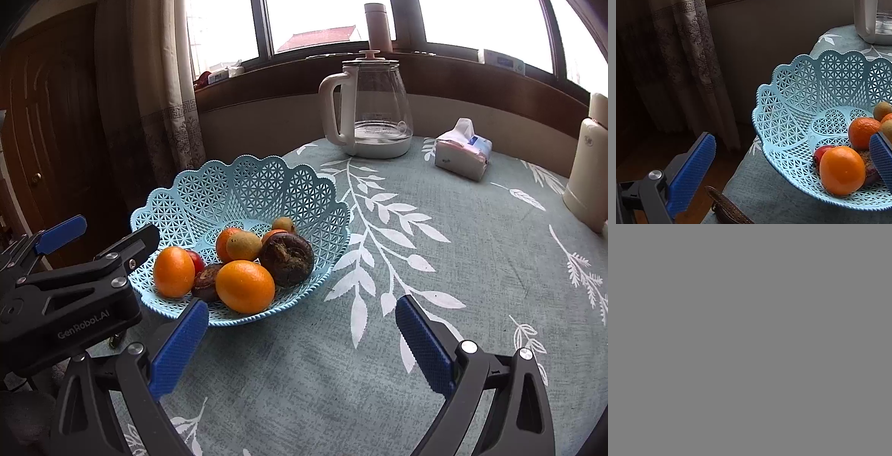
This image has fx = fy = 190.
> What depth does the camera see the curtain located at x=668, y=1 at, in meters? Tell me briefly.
0.774 m.
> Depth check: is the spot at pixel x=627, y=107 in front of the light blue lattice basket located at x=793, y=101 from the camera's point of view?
no
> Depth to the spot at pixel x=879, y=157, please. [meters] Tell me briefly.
0.090 m, roughly.
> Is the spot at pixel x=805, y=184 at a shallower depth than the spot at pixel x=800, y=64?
yes
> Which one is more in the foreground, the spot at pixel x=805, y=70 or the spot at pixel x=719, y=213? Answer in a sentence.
That would be the spot at pixel x=719, y=213.
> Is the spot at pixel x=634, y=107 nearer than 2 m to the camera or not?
yes
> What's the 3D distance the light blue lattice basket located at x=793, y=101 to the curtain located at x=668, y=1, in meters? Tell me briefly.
About 0.892 m, straight-line.
